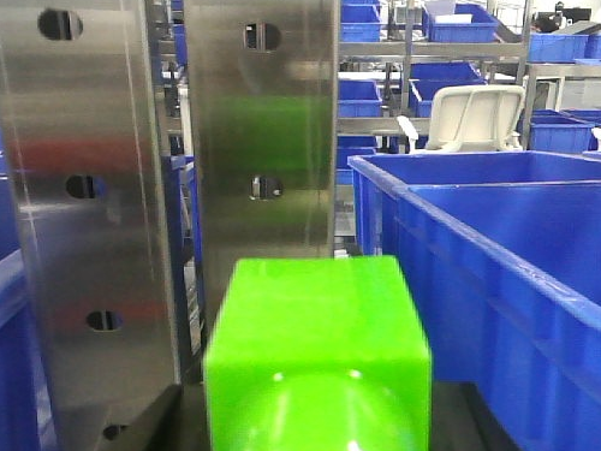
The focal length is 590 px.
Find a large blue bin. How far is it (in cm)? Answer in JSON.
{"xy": [565, 354], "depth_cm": 24.0}
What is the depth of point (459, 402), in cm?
10.1
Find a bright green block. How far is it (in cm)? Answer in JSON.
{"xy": [319, 354], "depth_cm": 8.6}
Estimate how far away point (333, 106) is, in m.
0.194
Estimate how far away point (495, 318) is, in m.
0.317
